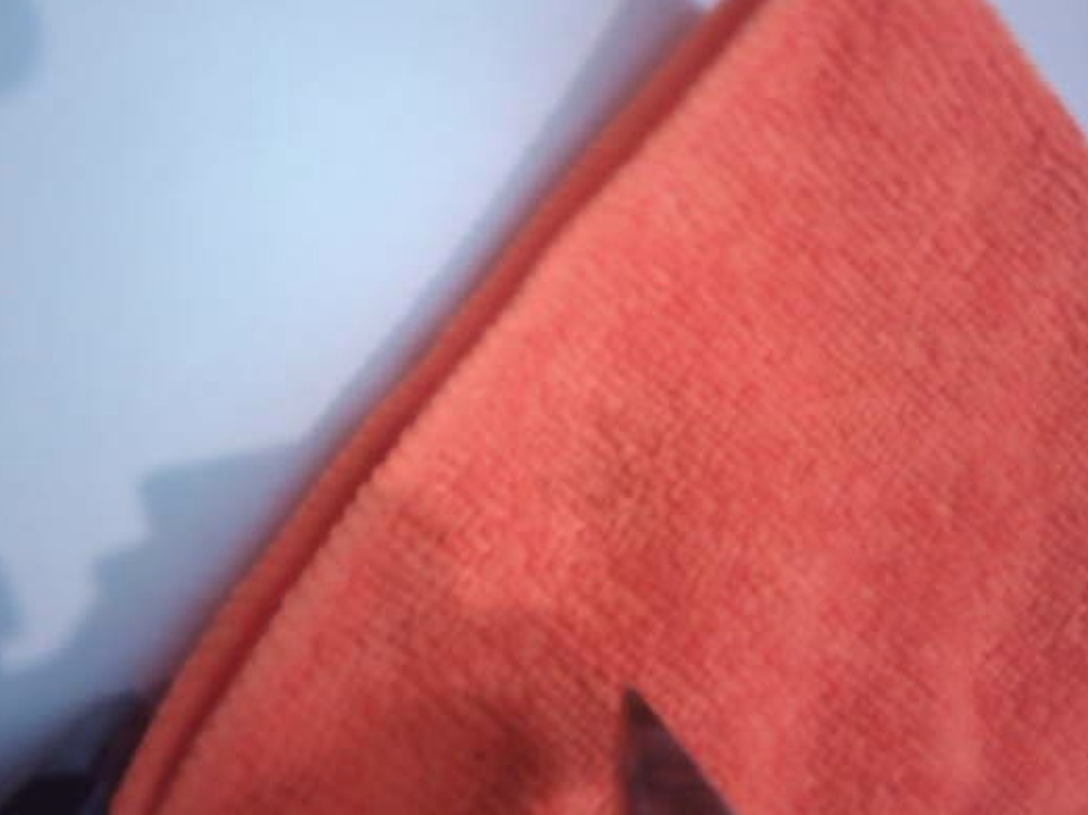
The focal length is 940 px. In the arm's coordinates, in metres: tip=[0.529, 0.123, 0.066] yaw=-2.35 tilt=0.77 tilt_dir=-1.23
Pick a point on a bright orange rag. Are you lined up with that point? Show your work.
Bright orange rag: pixel (755, 451)
Where the gripper would land if lowered straight down: (356, 714)
Gap right in the image: about 0.051 m
Gap up in the image: about 0.031 m
Image right, in the arm's axes = (cos(yaw), sin(yaw)) = (cos(-2.35), sin(-2.35)) = (-0.703, -0.711)
Image up, in the arm's axes = (-sin(yaw), cos(yaw)) = (0.711, -0.703)
Move = gap right * image right + gap up * image up = 0.051 * (-0.703, -0.711) + 0.031 * (0.711, -0.703) = (-0.014, -0.058) m
Target = tip + move = (0.529, 0.123) + (-0.014, -0.058) = (0.515, 0.065) m
Length of the move = sqrt((-0.014)^2 + (-0.058)^2) = 0.060 m
Lined up (within 0.02 m)? 0.060 >= 0.02, so no
